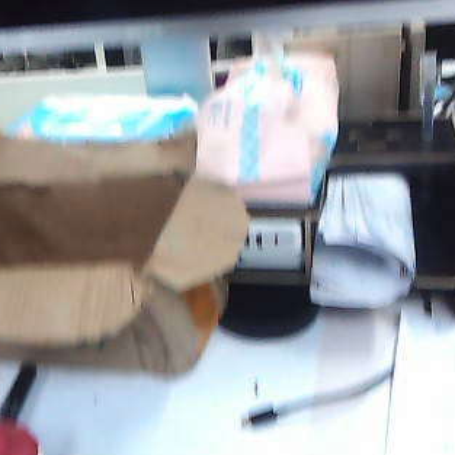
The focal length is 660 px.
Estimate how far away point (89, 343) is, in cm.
55.0
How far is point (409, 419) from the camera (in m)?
0.48
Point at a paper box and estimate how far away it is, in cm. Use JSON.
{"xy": [89, 253], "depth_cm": 60.3}
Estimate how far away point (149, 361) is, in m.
0.55
